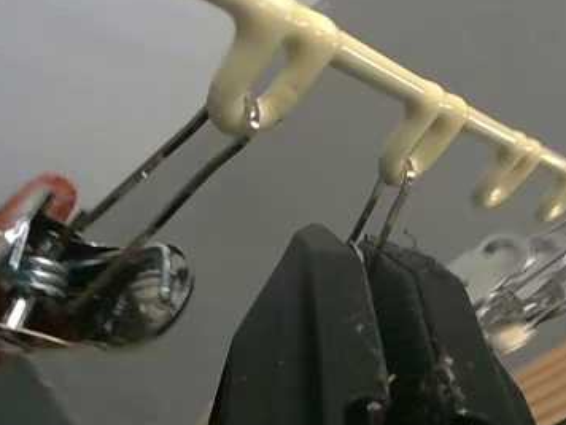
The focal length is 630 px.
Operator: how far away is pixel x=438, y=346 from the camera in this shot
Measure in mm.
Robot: 69
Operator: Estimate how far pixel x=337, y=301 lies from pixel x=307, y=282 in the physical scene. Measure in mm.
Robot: 5
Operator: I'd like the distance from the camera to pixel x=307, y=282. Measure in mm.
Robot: 74
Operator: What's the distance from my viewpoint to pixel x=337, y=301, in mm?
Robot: 71
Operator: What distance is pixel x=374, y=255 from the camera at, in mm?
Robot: 89
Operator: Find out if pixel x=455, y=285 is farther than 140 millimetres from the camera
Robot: Nope.
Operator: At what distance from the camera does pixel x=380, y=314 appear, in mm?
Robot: 77
